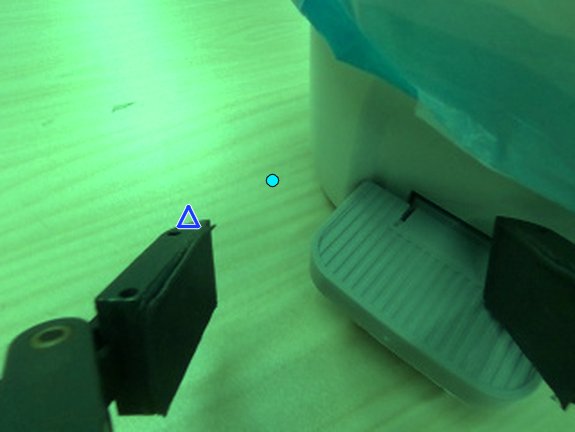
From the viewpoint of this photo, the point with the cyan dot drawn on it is 6.6 in away.
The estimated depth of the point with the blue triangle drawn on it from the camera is 6.1 in.
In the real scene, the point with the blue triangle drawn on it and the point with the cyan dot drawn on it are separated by 1.5 in, point to point.
